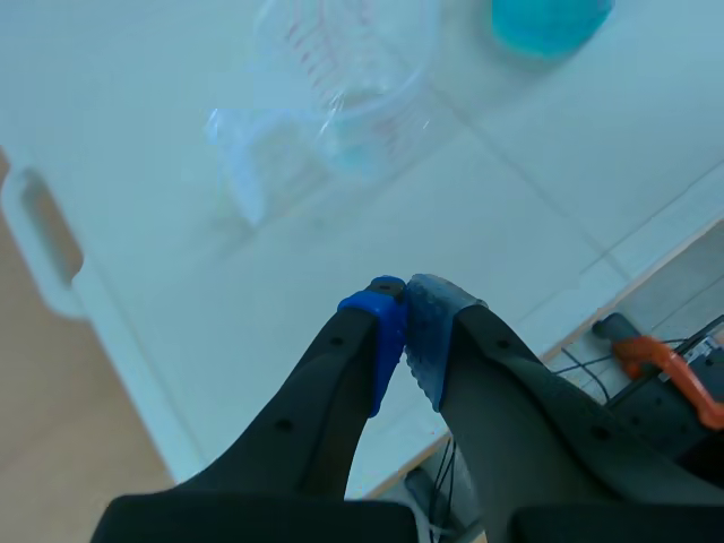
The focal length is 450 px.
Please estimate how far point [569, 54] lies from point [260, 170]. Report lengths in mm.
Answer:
They're about 215 millimetres apart.
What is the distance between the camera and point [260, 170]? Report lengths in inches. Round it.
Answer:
Roughly 12 inches.
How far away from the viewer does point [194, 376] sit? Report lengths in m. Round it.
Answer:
0.26 metres from the camera.
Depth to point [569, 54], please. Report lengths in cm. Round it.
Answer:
Roughly 29 centimetres.
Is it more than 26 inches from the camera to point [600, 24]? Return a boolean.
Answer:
false
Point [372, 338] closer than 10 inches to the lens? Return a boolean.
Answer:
true
